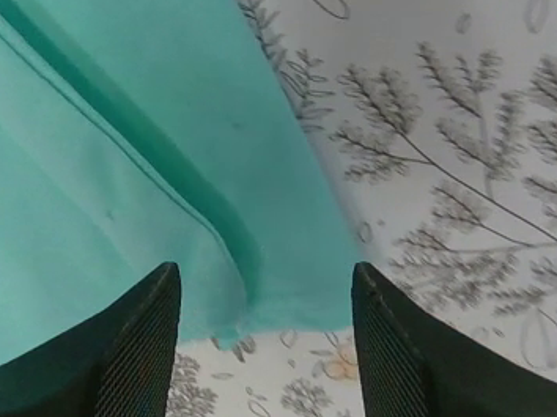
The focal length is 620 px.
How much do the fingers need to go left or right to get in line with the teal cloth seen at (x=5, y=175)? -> 0.080 metres left
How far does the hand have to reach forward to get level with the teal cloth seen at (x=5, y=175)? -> 0.045 metres
